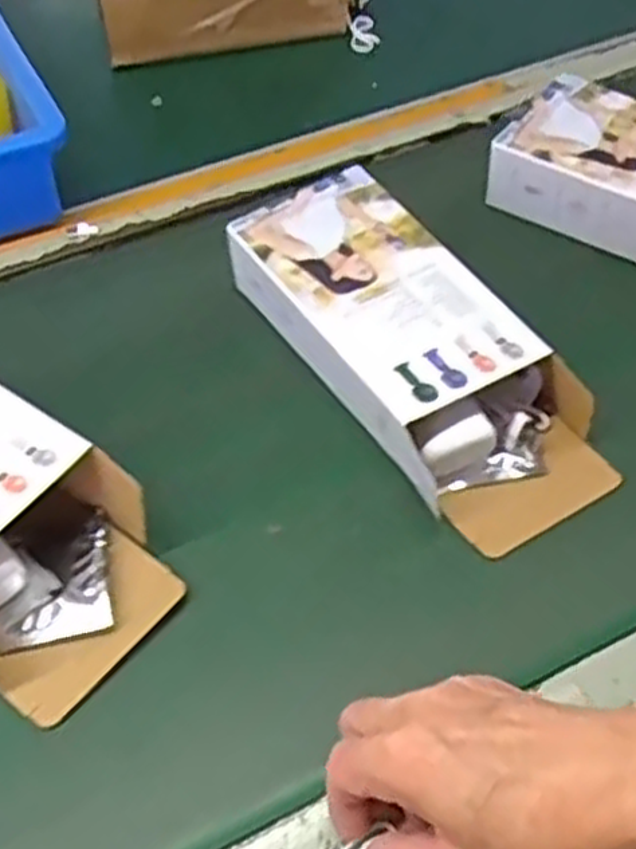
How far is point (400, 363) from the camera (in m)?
0.519
